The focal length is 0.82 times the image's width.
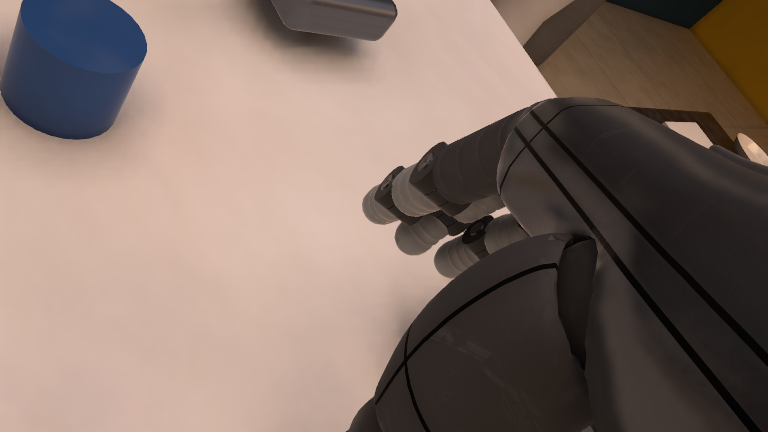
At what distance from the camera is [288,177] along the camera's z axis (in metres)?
0.48

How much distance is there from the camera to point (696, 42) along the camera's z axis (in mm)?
5440

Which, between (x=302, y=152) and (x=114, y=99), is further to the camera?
(x=302, y=152)

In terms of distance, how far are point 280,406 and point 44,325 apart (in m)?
0.13

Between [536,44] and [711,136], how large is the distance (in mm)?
838

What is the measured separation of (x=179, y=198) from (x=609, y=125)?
1.171 feet

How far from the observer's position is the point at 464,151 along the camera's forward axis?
0.445 feet

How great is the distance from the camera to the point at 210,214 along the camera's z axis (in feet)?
1.37

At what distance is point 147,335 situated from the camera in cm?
34.5

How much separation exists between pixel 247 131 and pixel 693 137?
1897 mm

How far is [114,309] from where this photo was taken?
343 mm

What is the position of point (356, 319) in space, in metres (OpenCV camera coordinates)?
(-0.019, 0.072, 0.440)

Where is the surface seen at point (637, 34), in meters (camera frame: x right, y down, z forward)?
(1.763, -1.262, 4.390)

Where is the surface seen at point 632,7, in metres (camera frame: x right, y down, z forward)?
(1.837, -1.542, 4.668)

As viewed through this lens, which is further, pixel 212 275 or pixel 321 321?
pixel 321 321

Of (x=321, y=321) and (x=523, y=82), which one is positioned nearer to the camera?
(x=321, y=321)

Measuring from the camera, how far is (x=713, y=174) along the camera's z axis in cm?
7.4

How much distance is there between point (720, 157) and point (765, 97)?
607.5 cm

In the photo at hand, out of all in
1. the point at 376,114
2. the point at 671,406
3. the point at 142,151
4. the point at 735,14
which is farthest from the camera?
the point at 735,14

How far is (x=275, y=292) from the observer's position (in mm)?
412

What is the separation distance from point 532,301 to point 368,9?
53.4 cm

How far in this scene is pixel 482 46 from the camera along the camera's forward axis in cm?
83.6

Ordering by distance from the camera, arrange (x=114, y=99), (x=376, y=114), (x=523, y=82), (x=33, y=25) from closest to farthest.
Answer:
1. (x=33, y=25)
2. (x=114, y=99)
3. (x=376, y=114)
4. (x=523, y=82)
